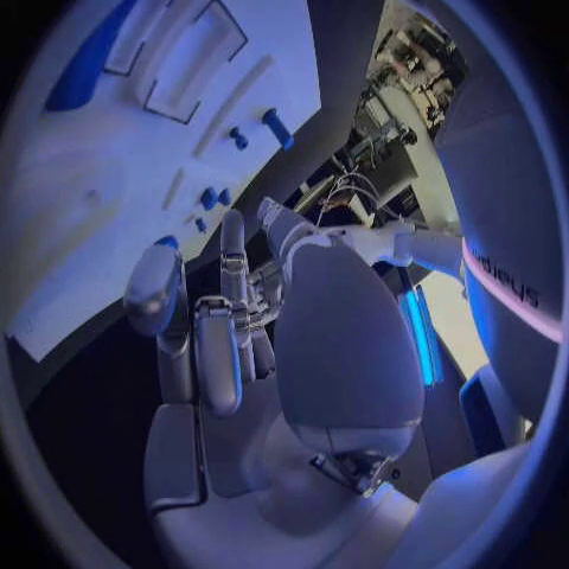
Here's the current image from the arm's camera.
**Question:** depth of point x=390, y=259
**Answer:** 41 centimeters

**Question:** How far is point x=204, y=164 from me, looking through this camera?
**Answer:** 16 centimeters

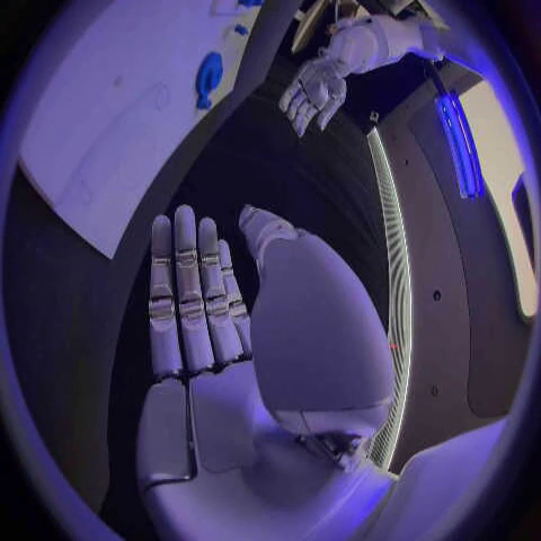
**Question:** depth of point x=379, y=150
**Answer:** 183 centimeters

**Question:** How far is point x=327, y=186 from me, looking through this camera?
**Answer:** 113 centimeters

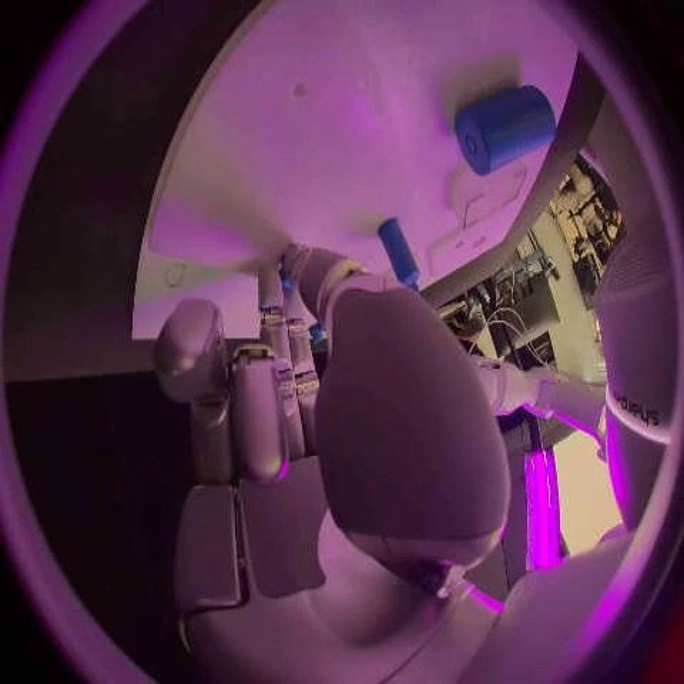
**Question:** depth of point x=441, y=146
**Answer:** 9 centimeters

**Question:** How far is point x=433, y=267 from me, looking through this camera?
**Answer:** 26 centimeters

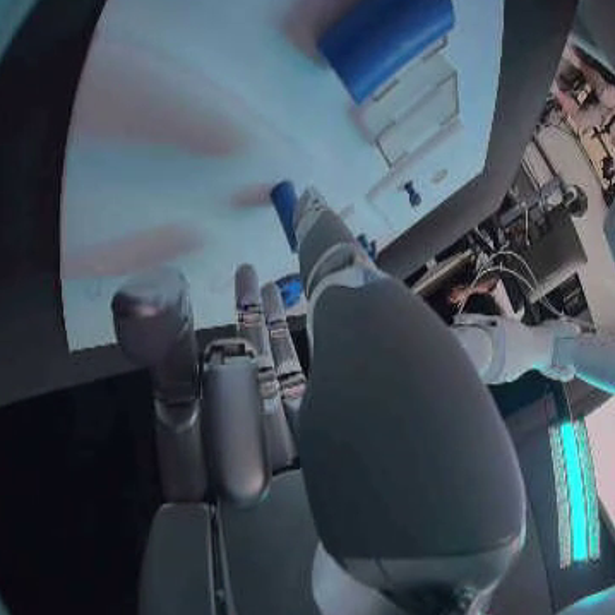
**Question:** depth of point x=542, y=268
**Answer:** 94 centimeters

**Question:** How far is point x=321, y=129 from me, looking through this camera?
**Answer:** 13 centimeters

